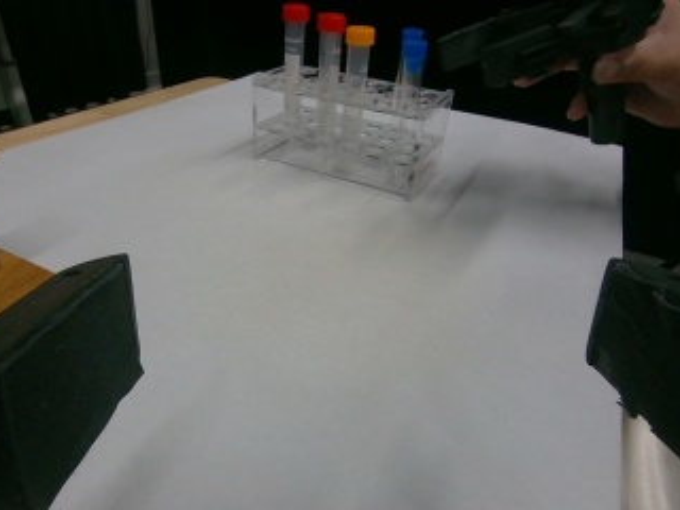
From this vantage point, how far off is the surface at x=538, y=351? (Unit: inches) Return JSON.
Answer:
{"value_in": 9.6}
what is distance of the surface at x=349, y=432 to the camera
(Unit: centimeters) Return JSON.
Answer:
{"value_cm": 19.3}
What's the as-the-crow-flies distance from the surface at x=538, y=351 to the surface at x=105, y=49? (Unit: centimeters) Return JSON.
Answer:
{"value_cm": 256.1}
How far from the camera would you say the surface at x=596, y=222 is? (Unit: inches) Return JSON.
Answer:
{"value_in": 14.8}
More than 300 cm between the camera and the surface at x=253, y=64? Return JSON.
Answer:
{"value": false}
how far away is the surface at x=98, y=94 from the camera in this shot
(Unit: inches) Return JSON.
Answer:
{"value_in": 88.8}
